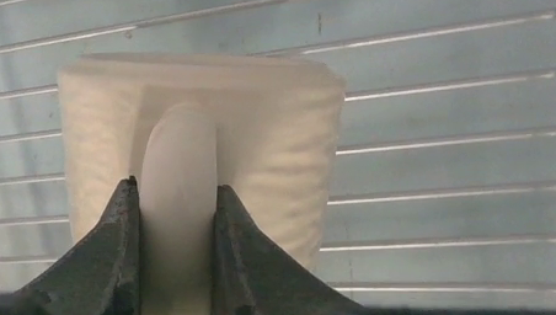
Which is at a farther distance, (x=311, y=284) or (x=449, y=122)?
(x=449, y=122)

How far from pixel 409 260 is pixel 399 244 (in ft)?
0.037

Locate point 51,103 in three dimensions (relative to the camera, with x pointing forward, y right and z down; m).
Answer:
(0.304, -0.138, -0.032)

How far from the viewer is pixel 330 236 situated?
0.310 meters

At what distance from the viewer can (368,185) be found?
0.300 metres

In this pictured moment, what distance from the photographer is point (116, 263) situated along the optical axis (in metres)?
0.087

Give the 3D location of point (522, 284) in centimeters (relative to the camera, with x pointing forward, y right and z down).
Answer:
(30.6, 12.6, 6.6)

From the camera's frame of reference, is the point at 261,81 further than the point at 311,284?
Yes

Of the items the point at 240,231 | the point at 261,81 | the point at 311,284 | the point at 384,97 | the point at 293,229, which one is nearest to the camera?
the point at 311,284

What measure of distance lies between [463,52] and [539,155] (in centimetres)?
6.4

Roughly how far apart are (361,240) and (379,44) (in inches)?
4.23

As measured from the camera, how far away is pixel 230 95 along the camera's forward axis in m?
0.144

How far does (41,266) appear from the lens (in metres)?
0.337

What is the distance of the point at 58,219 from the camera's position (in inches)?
12.68

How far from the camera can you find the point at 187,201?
0.385ft

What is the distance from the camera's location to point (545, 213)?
29.5 centimetres

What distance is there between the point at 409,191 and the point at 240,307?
24.0 cm

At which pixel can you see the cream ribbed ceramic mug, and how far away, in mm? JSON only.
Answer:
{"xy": [202, 132], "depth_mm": 127}
